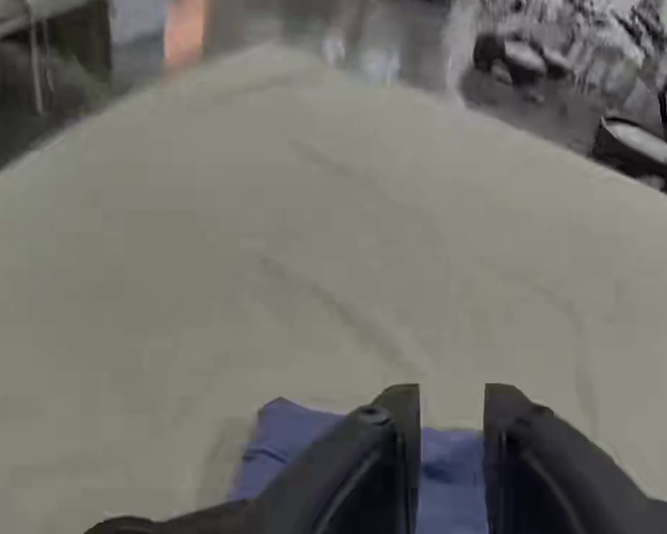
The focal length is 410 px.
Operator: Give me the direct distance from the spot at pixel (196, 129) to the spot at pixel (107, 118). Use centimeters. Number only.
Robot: 17.6
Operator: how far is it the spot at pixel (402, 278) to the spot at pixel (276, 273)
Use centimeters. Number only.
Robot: 14.1
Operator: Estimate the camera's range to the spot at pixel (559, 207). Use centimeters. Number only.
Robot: 71.3
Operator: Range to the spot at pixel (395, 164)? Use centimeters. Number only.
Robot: 70.3
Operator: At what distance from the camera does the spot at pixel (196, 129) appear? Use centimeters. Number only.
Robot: 66.1
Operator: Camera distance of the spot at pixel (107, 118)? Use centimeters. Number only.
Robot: 64.8
